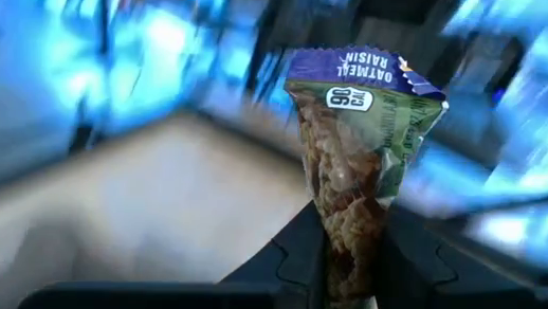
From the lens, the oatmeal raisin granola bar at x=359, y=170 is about 8.1 cm away.
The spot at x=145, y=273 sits 39.9 cm from the camera.
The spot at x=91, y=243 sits 41.9 cm from the camera.
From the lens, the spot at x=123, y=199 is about 49.1 cm away.
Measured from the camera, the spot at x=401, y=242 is 7.0 cm away.
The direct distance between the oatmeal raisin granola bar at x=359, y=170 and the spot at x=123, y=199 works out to 47.3 cm.
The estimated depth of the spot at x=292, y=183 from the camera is 61.1 cm.
